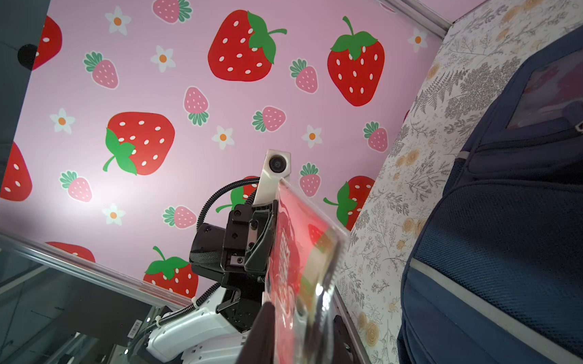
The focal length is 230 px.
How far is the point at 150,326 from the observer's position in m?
0.390

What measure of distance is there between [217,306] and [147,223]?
18.20 inches

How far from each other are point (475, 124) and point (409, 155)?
152 mm

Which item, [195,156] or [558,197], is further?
[195,156]

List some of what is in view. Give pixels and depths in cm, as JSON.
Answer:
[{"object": "bag", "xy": [518, 250], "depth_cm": 17.2}]

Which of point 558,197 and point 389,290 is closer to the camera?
point 558,197

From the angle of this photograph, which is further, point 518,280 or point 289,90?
point 289,90

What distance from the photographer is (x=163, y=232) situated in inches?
27.07

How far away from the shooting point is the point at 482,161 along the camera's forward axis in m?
0.256

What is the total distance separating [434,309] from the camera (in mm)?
210

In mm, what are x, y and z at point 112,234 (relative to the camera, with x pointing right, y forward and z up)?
(-529, 678, -146)

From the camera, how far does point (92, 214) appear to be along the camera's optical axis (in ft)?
2.185

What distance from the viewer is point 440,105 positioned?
502 mm

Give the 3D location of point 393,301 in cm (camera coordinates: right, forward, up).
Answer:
(17.9, 40.0, -19.8)

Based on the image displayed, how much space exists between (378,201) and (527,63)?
361 millimetres

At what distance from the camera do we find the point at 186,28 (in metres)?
0.610

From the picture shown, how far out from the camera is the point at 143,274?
27.70 inches

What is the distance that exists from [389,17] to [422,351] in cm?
74.6
